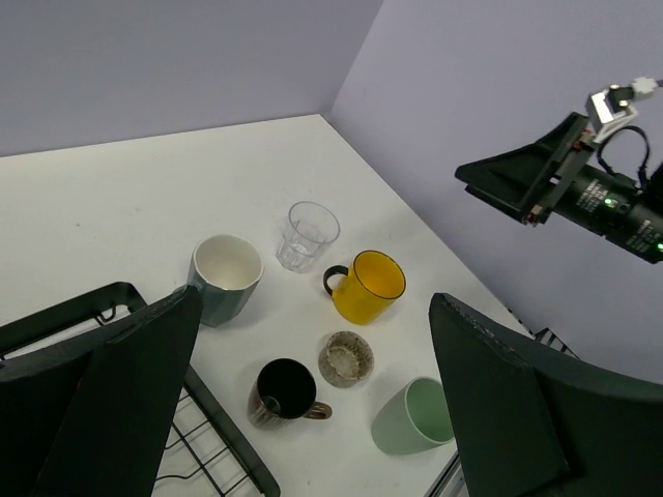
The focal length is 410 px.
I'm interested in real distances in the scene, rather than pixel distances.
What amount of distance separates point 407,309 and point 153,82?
55.4 cm

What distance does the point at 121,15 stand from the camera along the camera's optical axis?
0.52 metres

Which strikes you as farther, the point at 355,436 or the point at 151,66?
the point at 151,66

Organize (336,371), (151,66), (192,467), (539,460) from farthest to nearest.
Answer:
1. (151,66)
2. (336,371)
3. (192,467)
4. (539,460)

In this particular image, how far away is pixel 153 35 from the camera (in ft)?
1.87

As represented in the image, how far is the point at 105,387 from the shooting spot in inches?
3.45

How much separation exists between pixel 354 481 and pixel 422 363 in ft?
0.72

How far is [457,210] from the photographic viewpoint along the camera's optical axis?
0.88 meters

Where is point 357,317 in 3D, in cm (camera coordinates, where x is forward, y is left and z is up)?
(62.2, -4.3, -10.1)

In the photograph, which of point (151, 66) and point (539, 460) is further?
point (151, 66)

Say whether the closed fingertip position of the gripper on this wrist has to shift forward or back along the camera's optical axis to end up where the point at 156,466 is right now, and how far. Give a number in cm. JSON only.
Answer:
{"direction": "back", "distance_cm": 3.4}

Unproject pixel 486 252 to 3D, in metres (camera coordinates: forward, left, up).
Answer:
(0.865, -0.334, -0.002)

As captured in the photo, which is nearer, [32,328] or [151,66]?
[32,328]

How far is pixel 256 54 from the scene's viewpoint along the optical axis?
0.72 m

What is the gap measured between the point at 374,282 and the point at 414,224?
27.0 cm

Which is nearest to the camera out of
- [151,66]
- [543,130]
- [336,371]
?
[336,371]

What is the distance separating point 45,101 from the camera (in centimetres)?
54.2

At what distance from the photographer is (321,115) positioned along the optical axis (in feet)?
3.32

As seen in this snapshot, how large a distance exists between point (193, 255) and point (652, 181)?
45.9cm

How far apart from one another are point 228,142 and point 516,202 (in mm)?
561

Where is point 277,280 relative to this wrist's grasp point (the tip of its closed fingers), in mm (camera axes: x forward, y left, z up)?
(478, 76, -27)

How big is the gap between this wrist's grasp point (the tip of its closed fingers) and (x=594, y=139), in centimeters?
34.1

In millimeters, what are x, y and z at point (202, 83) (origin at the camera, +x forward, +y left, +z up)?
(692, 219, 288)

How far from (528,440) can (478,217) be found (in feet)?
2.73

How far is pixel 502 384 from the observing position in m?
0.09

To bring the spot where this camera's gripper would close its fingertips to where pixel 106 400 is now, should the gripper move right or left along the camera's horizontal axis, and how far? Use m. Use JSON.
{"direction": "left", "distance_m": 0.043}

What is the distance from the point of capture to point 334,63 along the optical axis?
888 millimetres
